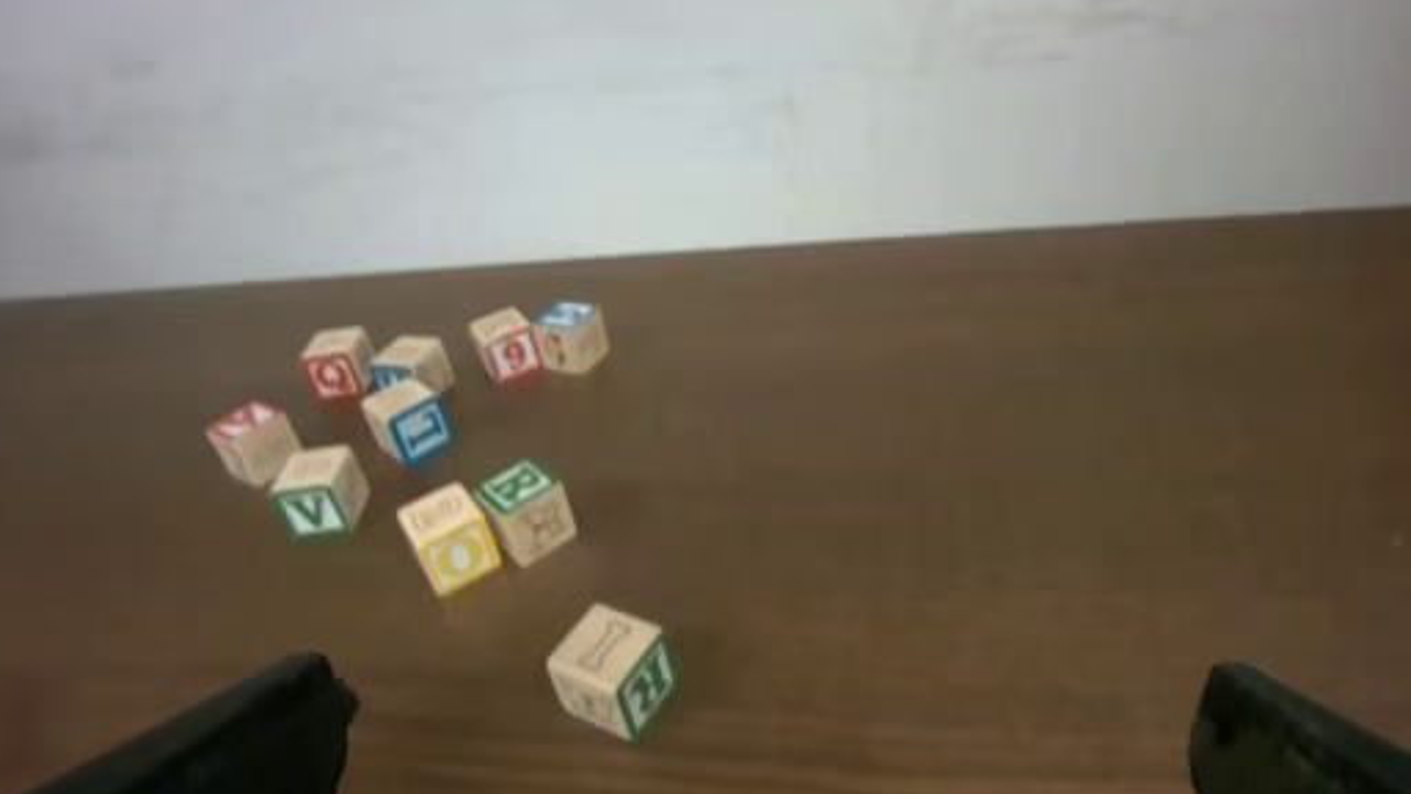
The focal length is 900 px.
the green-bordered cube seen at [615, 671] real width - 0.043 m
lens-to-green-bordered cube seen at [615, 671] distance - 0.299 m
